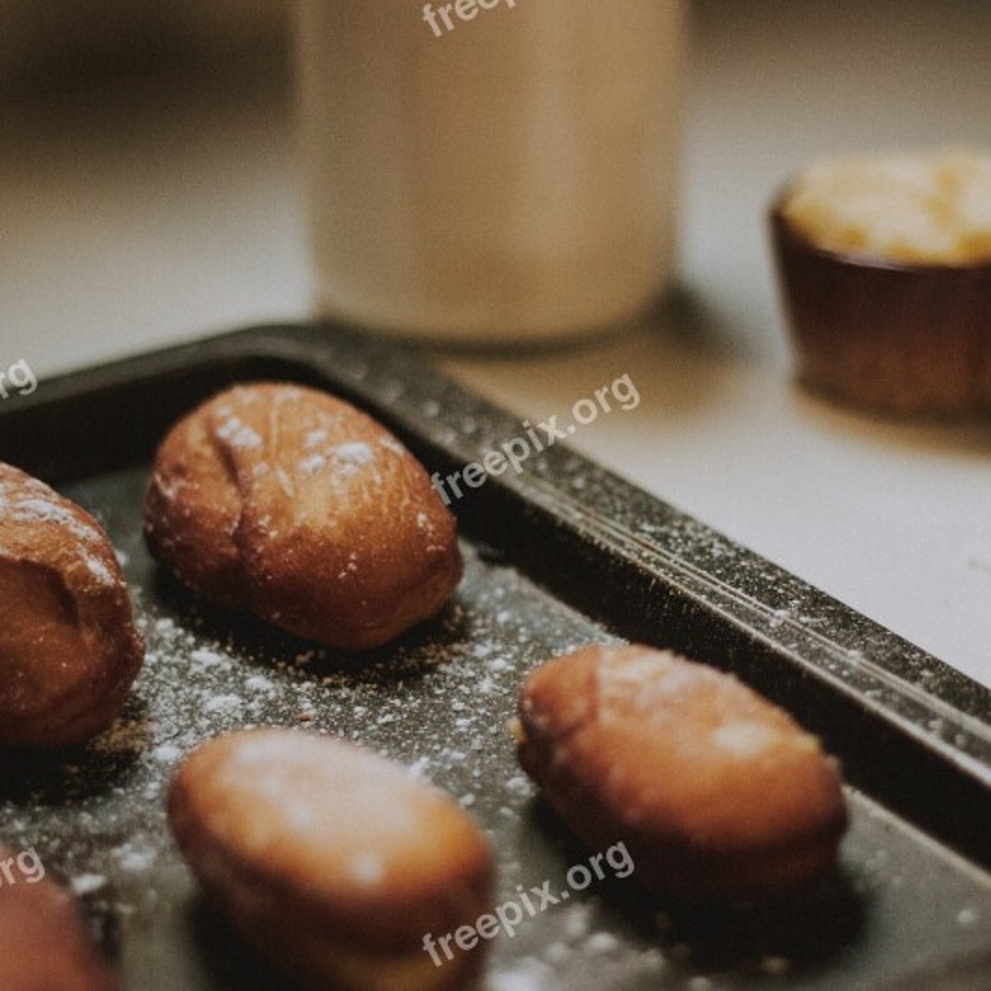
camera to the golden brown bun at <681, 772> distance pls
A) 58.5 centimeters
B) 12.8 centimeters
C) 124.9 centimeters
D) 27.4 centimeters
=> A
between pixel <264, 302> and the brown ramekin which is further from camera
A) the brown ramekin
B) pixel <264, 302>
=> B
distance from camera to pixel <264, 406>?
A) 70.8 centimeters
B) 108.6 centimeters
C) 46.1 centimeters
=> A
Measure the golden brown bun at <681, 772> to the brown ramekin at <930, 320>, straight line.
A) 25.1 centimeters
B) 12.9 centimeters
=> A
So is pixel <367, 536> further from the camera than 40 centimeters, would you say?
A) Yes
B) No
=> A
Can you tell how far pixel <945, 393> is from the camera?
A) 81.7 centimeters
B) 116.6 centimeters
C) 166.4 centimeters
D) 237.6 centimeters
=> A
